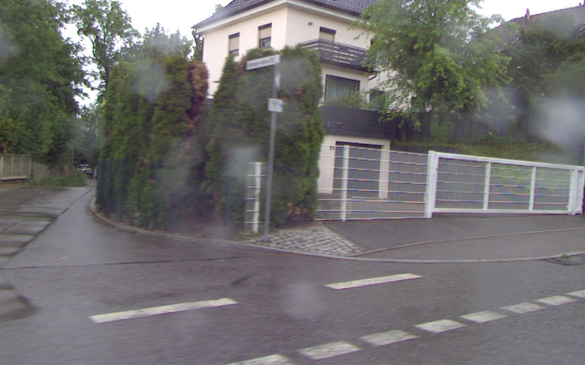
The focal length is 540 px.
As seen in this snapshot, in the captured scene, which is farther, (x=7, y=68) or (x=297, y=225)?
(x=7, y=68)

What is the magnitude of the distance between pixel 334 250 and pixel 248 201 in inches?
69.7

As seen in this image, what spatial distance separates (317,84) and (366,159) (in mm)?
2011

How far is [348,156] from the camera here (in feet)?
35.5

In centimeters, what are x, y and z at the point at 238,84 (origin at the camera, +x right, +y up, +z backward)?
(-101, 174, -976)

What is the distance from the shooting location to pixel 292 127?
9484 mm

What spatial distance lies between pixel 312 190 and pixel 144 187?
3207 mm

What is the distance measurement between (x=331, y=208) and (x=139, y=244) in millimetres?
3833

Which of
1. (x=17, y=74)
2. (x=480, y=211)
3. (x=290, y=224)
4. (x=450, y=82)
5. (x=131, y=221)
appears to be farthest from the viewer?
(x=17, y=74)

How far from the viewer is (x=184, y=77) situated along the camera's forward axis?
10.3 metres

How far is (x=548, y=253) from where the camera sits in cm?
977

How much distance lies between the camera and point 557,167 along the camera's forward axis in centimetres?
1576

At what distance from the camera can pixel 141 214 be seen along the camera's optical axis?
10353 mm

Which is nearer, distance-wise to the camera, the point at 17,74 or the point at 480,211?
the point at 480,211

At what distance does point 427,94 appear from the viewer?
73.8ft

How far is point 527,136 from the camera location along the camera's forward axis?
2093 cm

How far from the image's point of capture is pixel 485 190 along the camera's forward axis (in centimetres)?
1379

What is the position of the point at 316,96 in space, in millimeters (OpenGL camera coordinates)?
(427, 1539, -10092)

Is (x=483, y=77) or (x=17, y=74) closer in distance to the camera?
(x=483, y=77)

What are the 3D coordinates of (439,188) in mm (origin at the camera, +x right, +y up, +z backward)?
(3294, -120, -12705)

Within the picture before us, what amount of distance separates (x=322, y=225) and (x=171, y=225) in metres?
2.80

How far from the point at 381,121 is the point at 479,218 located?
1035 cm

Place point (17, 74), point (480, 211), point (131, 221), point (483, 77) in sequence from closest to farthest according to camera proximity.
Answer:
point (131, 221)
point (480, 211)
point (483, 77)
point (17, 74)
